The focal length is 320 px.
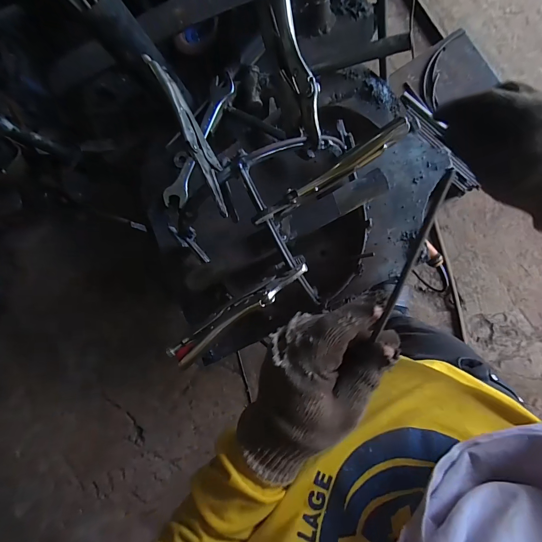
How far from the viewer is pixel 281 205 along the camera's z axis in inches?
12.92

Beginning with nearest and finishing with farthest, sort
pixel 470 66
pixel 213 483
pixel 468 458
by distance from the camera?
pixel 468 458, pixel 213 483, pixel 470 66

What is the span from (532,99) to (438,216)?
1009mm

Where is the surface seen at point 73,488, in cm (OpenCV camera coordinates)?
(-86.6, 95.5, 141.8)

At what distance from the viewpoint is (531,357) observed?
1.136m

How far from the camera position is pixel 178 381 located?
136.6 centimetres

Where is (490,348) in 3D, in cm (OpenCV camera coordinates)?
(79.2, 27.8, 116.6)

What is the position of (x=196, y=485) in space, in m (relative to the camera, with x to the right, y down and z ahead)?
(-0.063, 0.183, 0.276)

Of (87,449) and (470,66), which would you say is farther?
(87,449)

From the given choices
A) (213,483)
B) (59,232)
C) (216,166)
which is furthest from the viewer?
(59,232)

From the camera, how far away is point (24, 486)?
4.899 feet

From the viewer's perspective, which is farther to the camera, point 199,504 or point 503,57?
point 503,57

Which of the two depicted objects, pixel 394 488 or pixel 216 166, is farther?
pixel 216 166

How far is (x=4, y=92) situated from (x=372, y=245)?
172.4 centimetres

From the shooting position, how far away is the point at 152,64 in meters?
0.360

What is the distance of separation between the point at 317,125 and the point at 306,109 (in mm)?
23

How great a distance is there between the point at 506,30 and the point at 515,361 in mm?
1209

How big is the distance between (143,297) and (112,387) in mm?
396

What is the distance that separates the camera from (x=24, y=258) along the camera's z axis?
62.28 inches

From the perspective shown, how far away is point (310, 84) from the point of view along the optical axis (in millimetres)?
343

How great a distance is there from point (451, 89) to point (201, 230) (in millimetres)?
654

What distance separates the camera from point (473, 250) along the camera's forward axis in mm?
1182

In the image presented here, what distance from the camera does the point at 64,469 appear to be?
4.755 feet
